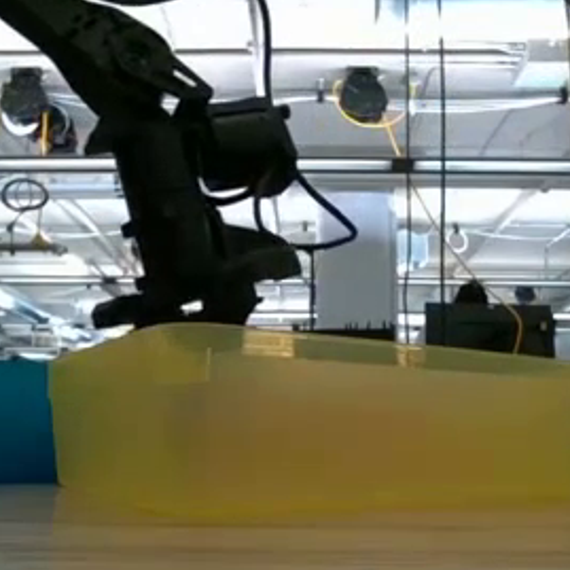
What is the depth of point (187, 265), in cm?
49.4
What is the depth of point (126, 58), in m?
0.480
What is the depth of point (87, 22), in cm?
48.4
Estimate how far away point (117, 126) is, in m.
0.492
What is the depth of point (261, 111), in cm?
53.3
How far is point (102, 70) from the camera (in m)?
0.481
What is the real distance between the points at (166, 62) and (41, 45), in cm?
10.0
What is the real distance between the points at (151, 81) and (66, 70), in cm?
7.7
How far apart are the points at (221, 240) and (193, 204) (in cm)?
3.5
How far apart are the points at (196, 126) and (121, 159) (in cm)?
6.2
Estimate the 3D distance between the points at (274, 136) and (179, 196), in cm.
9.0
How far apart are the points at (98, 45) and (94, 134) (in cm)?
6.1
